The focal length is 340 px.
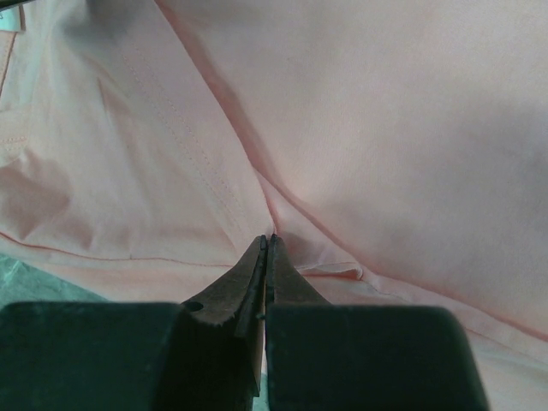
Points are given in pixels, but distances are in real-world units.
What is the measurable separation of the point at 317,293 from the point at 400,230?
0.076 metres

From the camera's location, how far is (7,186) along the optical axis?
0.200 meters

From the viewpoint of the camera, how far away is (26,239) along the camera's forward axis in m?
0.195

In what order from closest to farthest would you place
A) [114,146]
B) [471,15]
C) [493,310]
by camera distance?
[471,15], [493,310], [114,146]

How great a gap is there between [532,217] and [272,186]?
108 millimetres

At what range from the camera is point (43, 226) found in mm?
197

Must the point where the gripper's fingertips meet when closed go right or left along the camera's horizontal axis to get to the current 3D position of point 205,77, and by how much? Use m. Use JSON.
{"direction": "left", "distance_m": 0.030}

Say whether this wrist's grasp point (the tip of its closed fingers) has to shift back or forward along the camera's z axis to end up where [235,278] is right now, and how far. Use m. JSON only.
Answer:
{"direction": "back", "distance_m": 0.052}

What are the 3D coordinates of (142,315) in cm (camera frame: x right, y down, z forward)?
(-1.4, 1.1, 3.3)

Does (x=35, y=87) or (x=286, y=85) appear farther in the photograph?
(x=35, y=87)

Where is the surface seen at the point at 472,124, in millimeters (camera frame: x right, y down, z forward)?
(74, -31, 129)

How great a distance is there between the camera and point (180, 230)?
0.595 ft

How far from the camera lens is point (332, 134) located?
0.147 m

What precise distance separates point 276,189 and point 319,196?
0.069 ft

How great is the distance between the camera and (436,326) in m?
0.032

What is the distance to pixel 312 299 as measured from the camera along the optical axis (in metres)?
0.081

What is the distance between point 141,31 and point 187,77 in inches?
1.31

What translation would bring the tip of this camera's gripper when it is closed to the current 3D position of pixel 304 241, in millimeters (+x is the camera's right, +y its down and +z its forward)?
(16, -1, 9)

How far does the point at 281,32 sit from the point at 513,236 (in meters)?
0.128

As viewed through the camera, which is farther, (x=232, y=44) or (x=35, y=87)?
(x=35, y=87)

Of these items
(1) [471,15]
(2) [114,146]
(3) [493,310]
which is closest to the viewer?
(1) [471,15]

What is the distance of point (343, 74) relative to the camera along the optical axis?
0.140 meters

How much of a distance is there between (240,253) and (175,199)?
4.6 cm

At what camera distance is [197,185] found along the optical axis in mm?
172

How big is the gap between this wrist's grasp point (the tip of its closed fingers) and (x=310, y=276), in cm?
2.8

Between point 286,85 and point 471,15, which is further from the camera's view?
point 286,85

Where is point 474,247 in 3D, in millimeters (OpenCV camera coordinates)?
(81, 18, 139)
